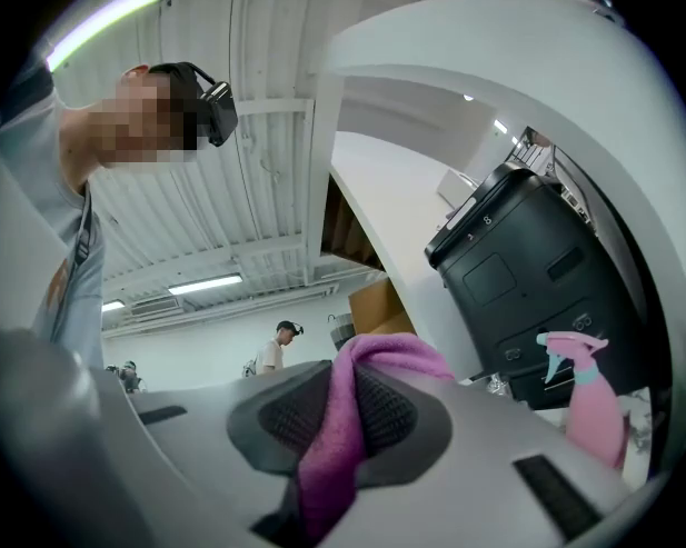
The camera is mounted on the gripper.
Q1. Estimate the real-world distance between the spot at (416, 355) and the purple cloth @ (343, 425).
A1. 0.07 metres

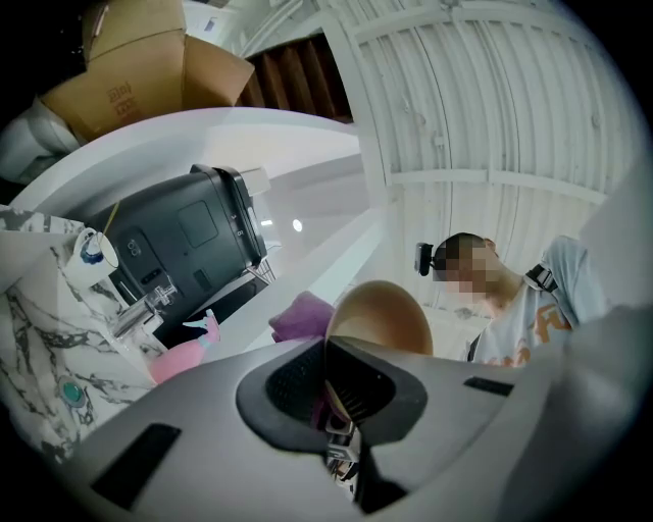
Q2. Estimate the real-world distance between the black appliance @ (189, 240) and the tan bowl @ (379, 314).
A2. 0.67 metres

